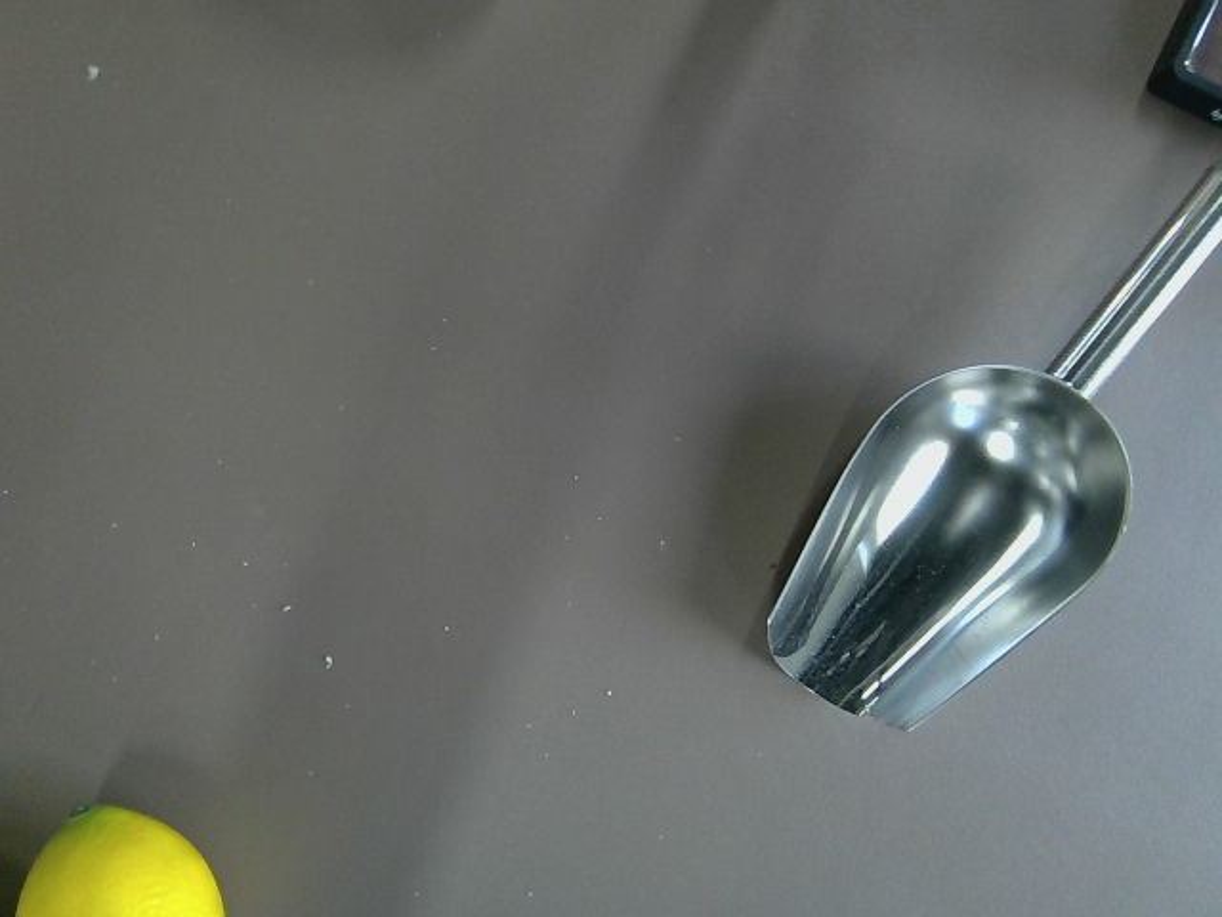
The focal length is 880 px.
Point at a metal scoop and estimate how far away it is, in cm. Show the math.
Location: (978, 507)
Endpoints: (962, 369), (1110, 547)
Span in pixels = √((1110 − 962)² + (547 − 369)²) = 231 px
Actual span ≈ 8.2 cm
Distance = focal length × actual span / span in pixels = 880 × 8.2 / 231 = 31.2 cm
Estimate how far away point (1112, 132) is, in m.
0.36
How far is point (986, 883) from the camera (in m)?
0.35
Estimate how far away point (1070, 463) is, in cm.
32.1
